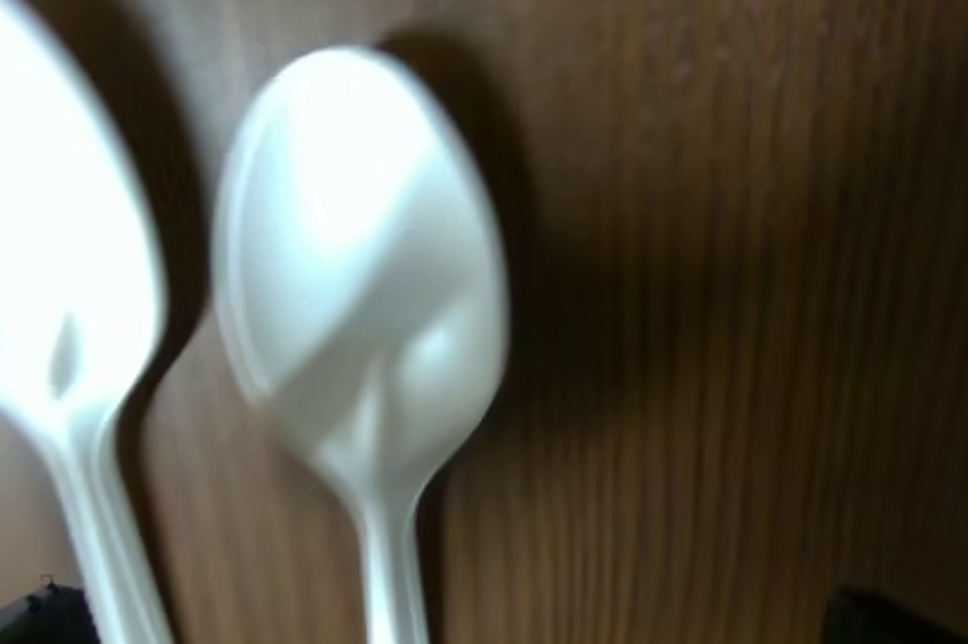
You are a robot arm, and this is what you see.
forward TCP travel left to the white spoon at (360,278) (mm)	31
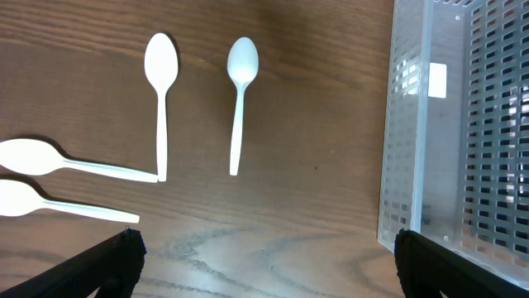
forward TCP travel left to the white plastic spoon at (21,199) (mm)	164
